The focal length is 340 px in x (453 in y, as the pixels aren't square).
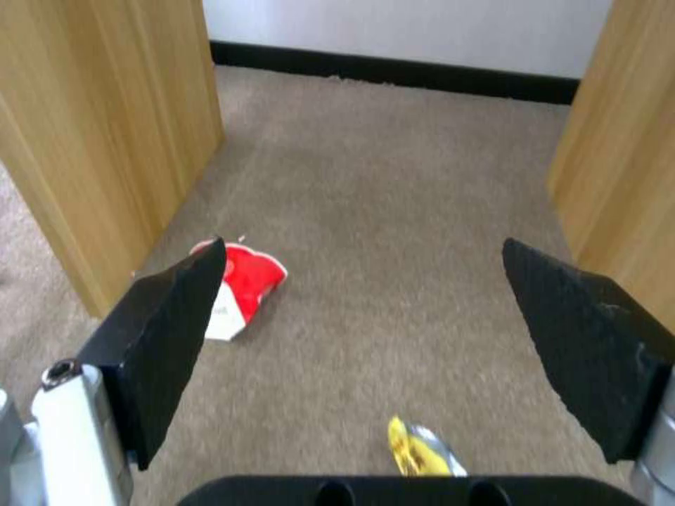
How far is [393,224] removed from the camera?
57.5 centimetres

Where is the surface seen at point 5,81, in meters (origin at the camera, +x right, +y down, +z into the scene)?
(-0.306, -0.118, 0.308)

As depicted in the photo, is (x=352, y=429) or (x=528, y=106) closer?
(x=352, y=429)

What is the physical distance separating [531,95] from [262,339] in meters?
0.781

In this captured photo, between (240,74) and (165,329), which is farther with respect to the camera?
(240,74)

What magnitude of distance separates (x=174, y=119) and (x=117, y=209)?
16.3cm

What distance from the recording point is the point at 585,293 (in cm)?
8.6

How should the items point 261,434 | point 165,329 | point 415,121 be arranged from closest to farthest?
point 165,329 → point 261,434 → point 415,121

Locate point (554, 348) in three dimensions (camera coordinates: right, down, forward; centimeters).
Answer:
(6.2, 2.1, 9.7)

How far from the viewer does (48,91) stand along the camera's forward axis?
34.6cm

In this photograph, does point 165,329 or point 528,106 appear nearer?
point 165,329

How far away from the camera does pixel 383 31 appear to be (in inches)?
32.35

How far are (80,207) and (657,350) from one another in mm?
502

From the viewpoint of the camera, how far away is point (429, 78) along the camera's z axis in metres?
0.849

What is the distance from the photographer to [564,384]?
0.306 ft

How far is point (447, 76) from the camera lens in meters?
0.840

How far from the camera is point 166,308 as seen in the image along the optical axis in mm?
86

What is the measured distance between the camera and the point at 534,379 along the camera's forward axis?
1.381 feet

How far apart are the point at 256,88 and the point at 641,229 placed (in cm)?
78.1

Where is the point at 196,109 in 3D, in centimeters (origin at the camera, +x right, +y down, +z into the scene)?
(-26.1, -19.7, 61.8)

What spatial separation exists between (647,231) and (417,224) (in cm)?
29.3

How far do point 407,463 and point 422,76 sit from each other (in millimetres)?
723

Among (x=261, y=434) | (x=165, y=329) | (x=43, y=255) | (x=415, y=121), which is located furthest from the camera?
(x=415, y=121)
